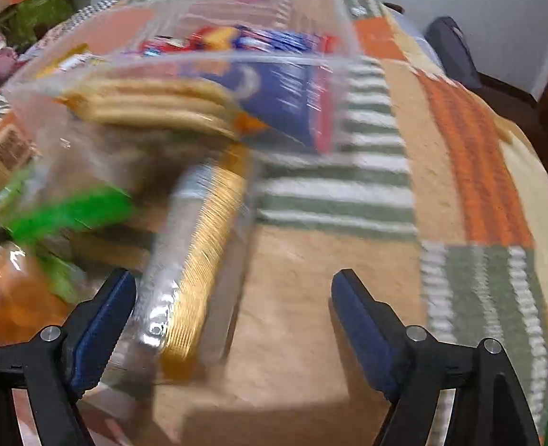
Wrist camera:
From where this photo was taken, how far away is point x=326, y=231, in centimeters?
Answer:
15.3 cm.
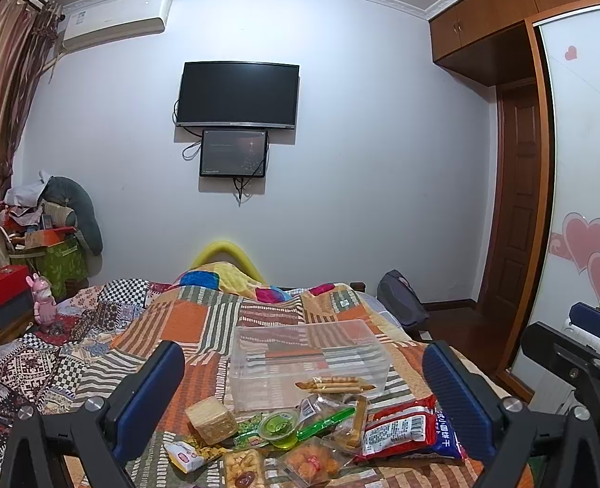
From where this photo was taken, how far away is point x=454, y=464, in centimeters?
Answer:
24.6 cm.
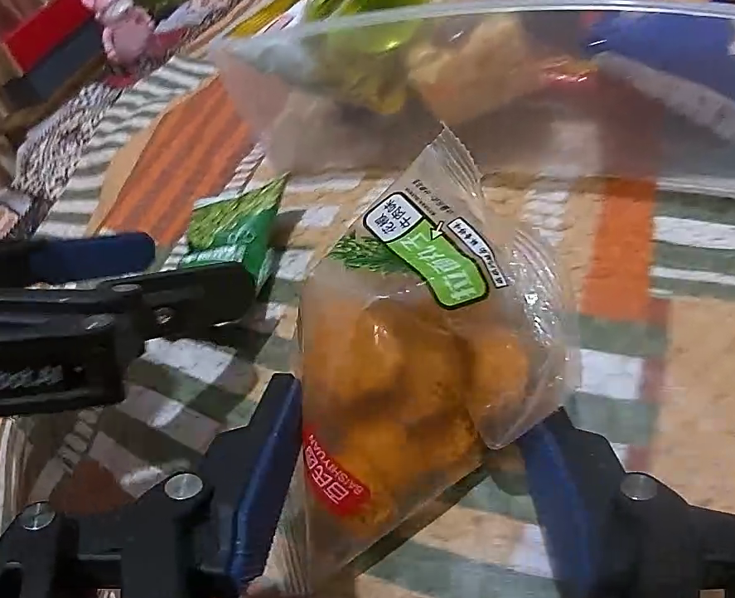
From where this photo was taken, how far away is point x=261, y=288, in centimeters?
Answer:
18.8 cm.
